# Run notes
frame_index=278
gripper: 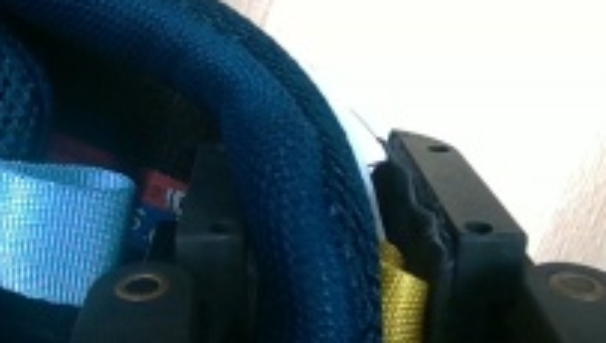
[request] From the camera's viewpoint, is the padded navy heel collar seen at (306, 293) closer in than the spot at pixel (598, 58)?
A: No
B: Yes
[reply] B
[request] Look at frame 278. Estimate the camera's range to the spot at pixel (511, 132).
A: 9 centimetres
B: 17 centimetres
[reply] B
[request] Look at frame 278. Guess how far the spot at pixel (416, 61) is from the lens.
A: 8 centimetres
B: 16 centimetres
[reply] B
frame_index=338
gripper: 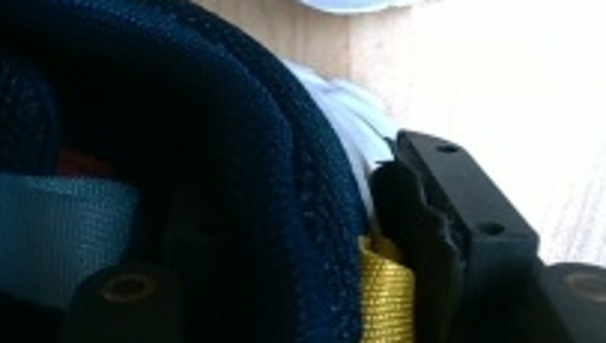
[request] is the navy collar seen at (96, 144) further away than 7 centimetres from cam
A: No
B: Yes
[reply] B
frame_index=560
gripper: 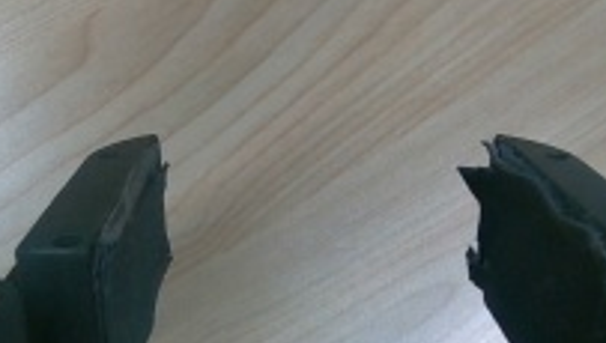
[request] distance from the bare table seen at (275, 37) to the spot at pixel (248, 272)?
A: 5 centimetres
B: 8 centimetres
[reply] B
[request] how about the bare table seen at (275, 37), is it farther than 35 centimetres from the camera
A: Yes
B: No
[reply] B
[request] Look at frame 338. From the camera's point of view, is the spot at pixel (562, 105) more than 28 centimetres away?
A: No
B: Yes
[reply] A
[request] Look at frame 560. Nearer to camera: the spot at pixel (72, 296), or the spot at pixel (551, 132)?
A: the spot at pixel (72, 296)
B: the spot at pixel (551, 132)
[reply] A
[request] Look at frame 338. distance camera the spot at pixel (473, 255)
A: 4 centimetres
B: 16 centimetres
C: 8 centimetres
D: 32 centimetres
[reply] C
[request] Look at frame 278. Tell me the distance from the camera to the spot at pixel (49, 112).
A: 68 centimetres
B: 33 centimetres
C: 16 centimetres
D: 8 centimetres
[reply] D
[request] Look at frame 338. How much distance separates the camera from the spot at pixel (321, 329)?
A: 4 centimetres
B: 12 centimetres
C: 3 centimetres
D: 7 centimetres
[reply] D
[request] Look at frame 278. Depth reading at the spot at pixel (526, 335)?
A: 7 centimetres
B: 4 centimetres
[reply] A
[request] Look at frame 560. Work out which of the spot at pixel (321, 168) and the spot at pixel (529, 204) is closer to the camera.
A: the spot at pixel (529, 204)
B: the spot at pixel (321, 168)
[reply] A
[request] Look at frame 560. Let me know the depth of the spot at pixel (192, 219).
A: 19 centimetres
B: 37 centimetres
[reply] A
